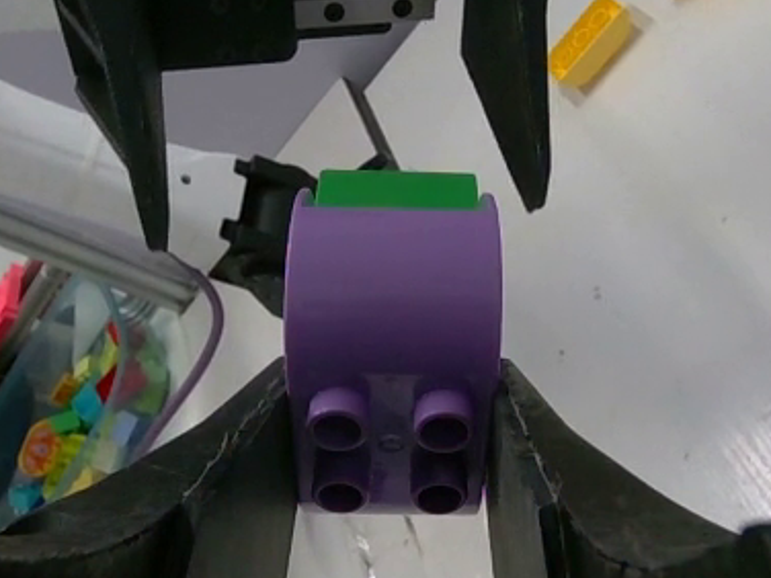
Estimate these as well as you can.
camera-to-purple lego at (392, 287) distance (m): 0.119
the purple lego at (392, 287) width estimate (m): 0.032
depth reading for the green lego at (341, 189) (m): 0.131
